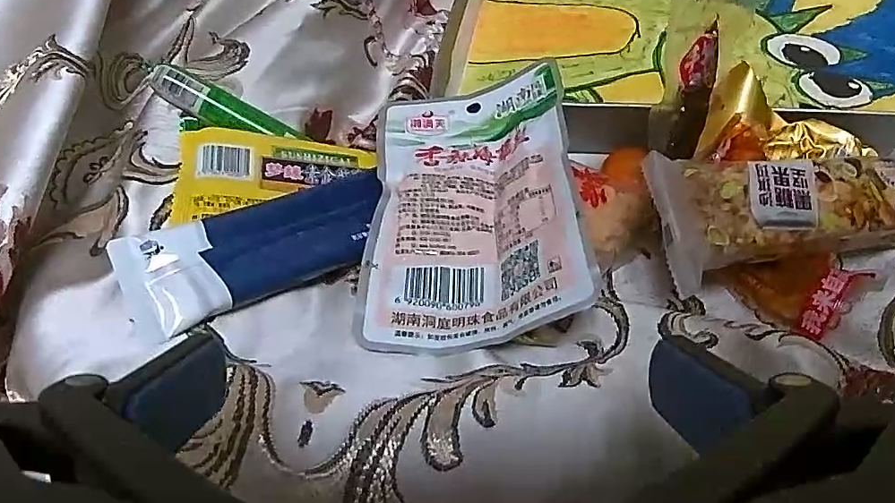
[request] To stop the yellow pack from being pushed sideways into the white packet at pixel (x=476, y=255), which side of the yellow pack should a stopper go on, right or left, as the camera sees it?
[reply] right
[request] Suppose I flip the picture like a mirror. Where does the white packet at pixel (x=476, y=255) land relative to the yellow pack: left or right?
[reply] left
